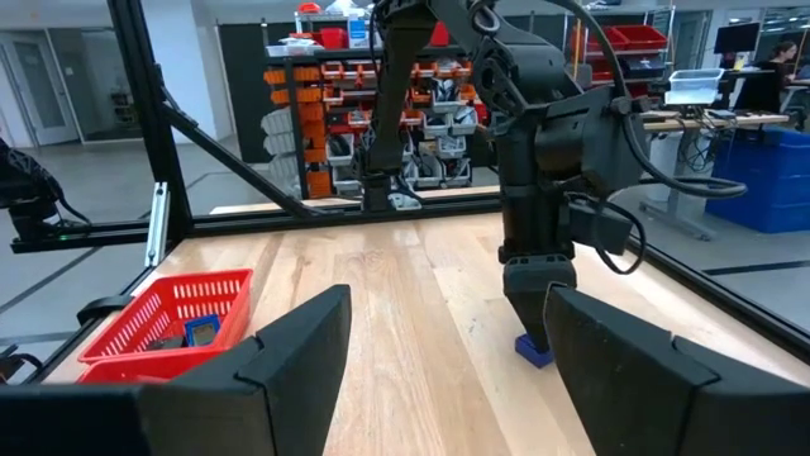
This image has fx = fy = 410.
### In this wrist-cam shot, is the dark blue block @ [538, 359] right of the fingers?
Yep

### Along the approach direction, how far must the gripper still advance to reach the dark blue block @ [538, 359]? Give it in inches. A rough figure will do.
~9 inches

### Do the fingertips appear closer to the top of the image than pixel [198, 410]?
Yep

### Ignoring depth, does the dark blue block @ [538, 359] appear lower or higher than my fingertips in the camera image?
Lower

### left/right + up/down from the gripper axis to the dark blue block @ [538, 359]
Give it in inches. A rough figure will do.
Right: 4 inches / down: 8 inches

